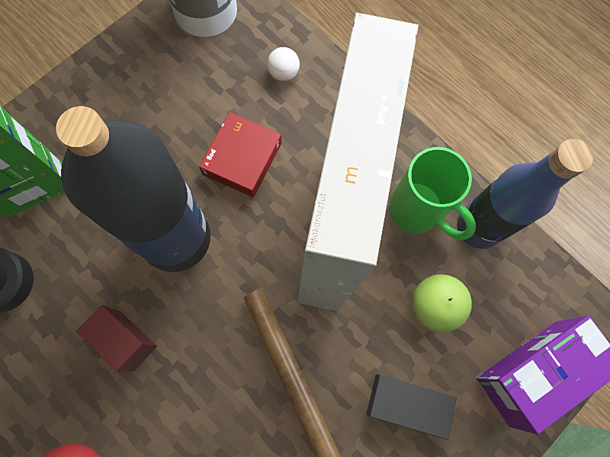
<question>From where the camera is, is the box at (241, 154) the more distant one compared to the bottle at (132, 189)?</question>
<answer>Yes</answer>
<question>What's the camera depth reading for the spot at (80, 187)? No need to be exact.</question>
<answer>40 centimetres</answer>
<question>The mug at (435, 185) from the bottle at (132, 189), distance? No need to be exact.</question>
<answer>39 centimetres</answer>
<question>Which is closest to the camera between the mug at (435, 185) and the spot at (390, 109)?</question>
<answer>The spot at (390, 109)</answer>
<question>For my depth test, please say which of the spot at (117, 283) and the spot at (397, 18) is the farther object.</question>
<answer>The spot at (397, 18)</answer>
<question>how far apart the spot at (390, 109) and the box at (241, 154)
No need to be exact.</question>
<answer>31 centimetres</answer>
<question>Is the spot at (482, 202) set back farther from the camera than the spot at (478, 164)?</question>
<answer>No</answer>
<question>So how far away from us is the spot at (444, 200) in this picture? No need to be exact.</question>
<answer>66 centimetres</answer>
